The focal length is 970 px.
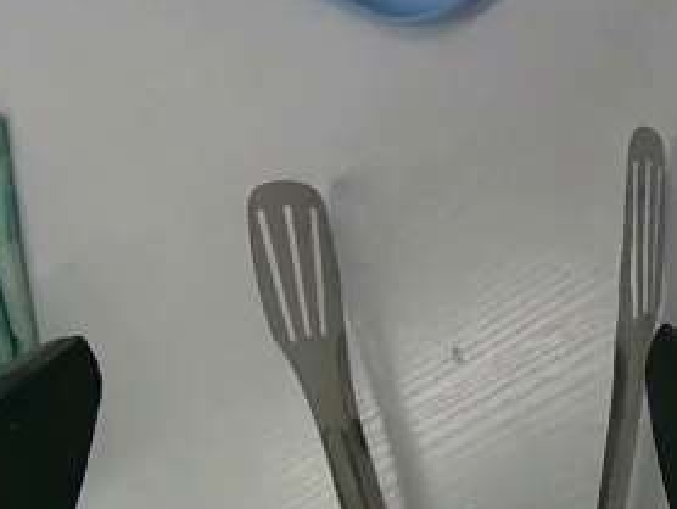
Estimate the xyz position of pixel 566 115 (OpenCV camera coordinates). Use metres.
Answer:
(0.071, -0.043, 0.297)

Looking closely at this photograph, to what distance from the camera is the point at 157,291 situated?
14.99 inches

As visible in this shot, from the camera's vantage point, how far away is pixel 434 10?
1.025 ft

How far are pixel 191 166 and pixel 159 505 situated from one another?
5.15 inches

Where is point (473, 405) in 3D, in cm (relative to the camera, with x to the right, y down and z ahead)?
(4.4, 4.9, 31.2)

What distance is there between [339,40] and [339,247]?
7.3cm

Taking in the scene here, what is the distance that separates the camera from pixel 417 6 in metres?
0.323

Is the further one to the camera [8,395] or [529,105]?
[529,105]

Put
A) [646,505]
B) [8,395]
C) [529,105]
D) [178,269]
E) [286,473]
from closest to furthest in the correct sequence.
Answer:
[8,395], [646,505], [529,105], [286,473], [178,269]

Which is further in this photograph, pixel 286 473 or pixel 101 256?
pixel 101 256

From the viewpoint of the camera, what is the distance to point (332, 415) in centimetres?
33.8

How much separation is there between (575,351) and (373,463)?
82mm

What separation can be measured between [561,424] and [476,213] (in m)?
0.073

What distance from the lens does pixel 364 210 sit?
33.4 cm

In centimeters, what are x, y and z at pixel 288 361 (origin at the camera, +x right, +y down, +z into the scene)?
(-1.7, 3.8, 34.9)

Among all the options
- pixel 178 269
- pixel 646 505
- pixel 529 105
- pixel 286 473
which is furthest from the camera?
pixel 178 269

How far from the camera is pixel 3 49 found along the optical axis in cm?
42.8

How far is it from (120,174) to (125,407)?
0.093 metres

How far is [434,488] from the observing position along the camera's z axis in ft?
1.045

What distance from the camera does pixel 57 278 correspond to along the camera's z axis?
0.408 meters

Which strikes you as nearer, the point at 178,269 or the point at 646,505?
the point at 646,505

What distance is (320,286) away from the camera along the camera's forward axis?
0.342m

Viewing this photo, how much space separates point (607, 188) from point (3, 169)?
0.851ft
